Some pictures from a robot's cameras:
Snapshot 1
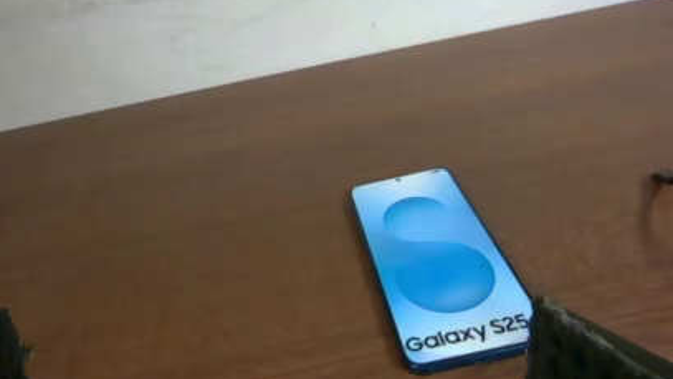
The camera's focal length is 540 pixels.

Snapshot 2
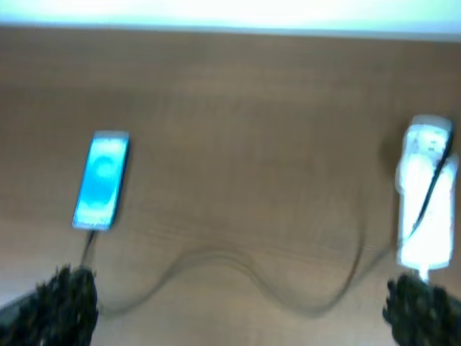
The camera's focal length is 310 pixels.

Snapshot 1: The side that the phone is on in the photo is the right.
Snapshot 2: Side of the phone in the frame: left.
